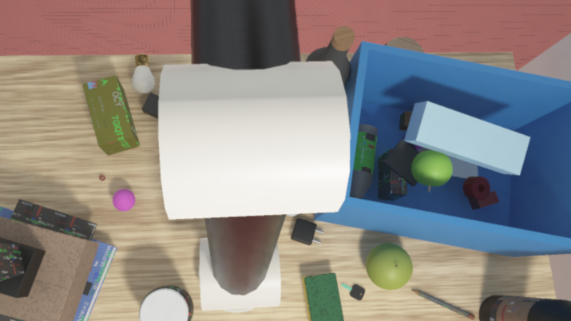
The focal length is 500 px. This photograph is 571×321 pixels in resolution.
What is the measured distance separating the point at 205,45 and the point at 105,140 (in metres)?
0.58

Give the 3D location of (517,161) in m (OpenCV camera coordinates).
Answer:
(0.369, 0.001, 0.819)

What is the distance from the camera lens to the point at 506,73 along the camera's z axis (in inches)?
31.43

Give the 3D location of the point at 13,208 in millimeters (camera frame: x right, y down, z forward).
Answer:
(-489, 87, 874)

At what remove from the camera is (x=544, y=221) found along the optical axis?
86.5 cm

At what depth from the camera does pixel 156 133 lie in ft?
3.07

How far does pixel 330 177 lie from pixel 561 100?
2.326ft

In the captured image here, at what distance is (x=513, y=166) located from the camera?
818 millimetres

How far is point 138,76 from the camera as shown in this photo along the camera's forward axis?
0.91 meters

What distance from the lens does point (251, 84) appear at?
0.972 ft

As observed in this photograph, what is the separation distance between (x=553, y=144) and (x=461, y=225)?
277mm

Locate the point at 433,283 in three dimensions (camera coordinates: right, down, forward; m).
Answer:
(0.269, 0.223, 0.934)

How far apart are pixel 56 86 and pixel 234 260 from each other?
2.076 feet

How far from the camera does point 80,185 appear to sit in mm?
897

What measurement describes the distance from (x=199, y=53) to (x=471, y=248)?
0.77 m

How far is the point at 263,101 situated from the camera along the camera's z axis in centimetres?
28.9

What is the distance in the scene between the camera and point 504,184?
3.248 feet

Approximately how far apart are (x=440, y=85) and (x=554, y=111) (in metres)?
0.21
